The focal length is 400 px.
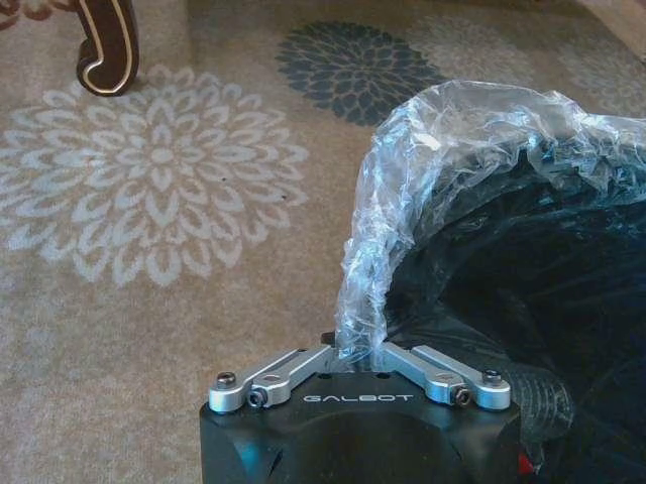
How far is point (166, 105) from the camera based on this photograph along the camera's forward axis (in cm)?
66.4

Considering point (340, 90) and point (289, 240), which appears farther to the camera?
point (340, 90)

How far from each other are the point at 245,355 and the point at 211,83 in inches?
19.99

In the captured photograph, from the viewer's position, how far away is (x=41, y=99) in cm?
61.5

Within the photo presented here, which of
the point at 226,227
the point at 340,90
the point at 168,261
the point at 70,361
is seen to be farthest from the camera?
the point at 340,90

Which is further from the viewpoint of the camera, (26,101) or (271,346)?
(26,101)

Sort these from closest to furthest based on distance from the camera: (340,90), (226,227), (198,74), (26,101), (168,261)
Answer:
(168,261), (226,227), (26,101), (198,74), (340,90)

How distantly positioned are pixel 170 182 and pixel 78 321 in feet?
0.754

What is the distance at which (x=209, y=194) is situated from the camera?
0.583m

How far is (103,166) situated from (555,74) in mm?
1080

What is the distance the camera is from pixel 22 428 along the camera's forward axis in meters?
0.382

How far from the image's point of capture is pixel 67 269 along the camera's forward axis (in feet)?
1.563

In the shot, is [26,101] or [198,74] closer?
[26,101]

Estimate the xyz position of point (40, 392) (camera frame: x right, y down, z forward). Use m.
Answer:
(-0.290, 0.148, 0.401)

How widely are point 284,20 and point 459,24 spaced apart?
0.496m

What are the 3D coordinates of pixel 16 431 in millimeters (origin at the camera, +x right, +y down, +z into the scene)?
(-297, 177, 380)

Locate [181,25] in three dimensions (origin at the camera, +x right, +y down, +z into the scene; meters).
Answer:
(-0.290, -0.448, 0.794)

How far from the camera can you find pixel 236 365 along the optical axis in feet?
1.503

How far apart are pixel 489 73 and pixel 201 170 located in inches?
29.33

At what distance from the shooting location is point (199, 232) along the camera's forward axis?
1.783ft

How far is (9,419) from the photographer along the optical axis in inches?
15.11

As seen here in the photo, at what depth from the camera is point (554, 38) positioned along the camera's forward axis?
3.746 feet

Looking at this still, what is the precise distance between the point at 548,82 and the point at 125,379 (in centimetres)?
111.5
